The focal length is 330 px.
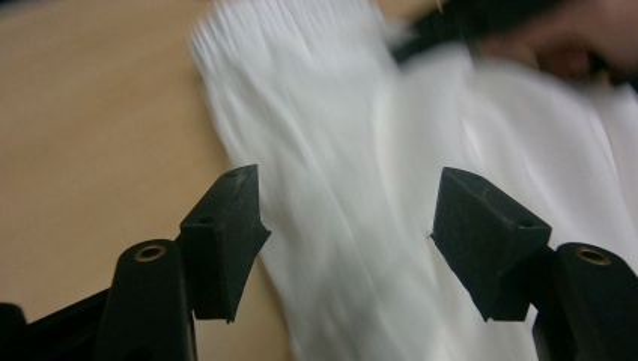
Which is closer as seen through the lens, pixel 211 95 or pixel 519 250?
pixel 519 250

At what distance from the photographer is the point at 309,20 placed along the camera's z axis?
1.047ft

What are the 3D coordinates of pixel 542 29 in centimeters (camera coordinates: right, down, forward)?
(13.7, -9.3, 19.9)

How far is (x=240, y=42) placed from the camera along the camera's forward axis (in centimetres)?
29.8

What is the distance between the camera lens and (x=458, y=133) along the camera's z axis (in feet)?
0.74

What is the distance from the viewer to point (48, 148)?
0.23 metres

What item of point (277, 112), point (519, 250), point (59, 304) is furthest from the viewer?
point (277, 112)

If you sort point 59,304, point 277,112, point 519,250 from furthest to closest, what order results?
1. point 277,112
2. point 59,304
3. point 519,250

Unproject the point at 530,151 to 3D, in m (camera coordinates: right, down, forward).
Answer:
(0.142, -0.020, 0.218)

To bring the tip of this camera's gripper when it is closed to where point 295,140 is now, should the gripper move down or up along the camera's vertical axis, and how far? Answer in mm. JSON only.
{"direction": "up", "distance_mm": 35}

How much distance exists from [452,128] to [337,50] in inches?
5.12

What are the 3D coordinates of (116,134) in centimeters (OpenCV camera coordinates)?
(-14.9, -3.4, 23.9)

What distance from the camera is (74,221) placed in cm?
19.5

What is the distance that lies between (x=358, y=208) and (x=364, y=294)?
0.05 meters

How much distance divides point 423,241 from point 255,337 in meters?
0.11

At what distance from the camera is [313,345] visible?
0.536ft

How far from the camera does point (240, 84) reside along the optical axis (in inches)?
10.41

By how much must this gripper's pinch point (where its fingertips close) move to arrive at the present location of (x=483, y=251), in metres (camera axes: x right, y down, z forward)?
(0.029, 0.009, -0.037)

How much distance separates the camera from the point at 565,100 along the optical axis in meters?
0.23

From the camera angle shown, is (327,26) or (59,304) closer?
(59,304)

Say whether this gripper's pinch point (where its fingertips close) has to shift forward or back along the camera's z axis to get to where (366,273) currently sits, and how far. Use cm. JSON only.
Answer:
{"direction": "forward", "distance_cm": 6.8}

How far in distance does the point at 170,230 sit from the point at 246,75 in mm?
142

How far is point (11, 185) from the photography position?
0.21 metres

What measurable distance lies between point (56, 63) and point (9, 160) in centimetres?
11.7

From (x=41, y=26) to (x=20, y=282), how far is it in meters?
0.29

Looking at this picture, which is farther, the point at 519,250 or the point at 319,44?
the point at 319,44

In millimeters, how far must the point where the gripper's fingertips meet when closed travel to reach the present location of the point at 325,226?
84
